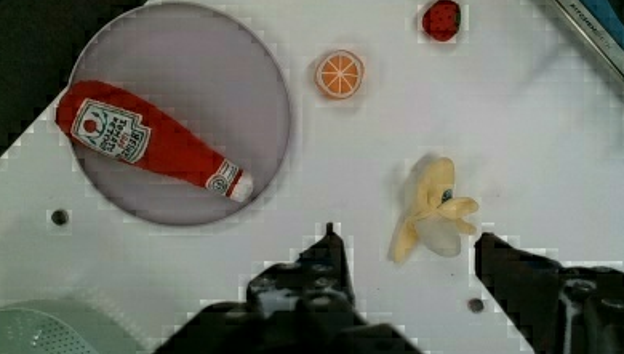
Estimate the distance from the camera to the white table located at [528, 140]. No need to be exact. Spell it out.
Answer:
twenty-three inches
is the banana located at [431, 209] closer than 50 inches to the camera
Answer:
yes
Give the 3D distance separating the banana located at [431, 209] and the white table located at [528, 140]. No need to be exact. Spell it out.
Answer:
five inches
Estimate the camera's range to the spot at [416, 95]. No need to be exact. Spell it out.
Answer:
twenty-three inches
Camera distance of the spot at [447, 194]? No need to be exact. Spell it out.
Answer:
twenty-two inches
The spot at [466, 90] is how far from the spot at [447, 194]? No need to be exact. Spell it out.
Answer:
five inches
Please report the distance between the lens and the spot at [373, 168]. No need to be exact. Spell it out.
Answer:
twenty-three inches
